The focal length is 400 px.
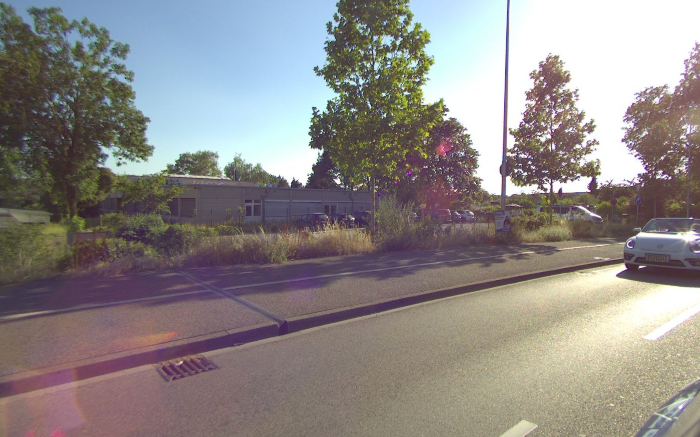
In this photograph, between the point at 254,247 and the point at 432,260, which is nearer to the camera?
the point at 254,247

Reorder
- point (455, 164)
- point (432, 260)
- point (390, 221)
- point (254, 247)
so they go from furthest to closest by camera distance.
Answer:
point (455, 164) > point (390, 221) > point (432, 260) > point (254, 247)

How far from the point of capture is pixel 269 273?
7.84 meters

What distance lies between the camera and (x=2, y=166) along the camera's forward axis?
22.8 m

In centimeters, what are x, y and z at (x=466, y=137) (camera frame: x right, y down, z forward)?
(1694, -1145, 5905)

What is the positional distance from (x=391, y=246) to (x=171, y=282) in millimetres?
6956

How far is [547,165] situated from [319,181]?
196 feet

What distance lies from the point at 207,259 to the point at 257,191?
116 ft

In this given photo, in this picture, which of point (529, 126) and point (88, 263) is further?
point (529, 126)

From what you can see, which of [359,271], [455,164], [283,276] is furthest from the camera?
[455,164]

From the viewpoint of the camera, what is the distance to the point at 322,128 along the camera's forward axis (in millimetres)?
12279

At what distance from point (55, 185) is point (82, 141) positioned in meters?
5.26

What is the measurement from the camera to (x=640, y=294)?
7.44 m

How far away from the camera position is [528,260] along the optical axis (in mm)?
11159

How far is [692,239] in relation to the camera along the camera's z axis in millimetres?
10066

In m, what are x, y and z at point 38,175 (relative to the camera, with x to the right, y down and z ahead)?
(-23.04, -3.05, 29.33)

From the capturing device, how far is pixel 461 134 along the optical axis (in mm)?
59238

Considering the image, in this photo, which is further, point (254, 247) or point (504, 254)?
point (504, 254)

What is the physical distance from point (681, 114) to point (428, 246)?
41.1 metres

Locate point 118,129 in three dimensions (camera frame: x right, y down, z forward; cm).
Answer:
(-1675, -620, 2879)

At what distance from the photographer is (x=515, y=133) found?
21597 millimetres

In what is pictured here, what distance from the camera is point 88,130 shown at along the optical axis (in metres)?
27.3

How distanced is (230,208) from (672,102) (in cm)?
4494
